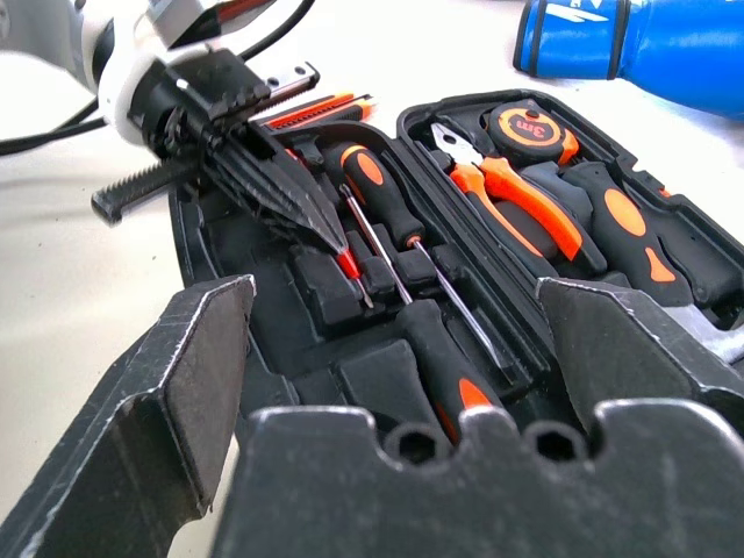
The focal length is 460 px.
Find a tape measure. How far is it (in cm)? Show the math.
Location: (523, 130)
Edge pixels: (495, 108), (560, 165)
Apparent size = sqrt((560 - 495)^2 + (165 - 108)^2) = 86 px
True size ≈ 4.9 cm
Distance from the camera = focal length * true size / apparent size = 460 * 4.9 / 86 = 26.2 cm
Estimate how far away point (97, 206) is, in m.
0.167
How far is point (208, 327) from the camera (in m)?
0.074
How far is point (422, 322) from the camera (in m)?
0.164
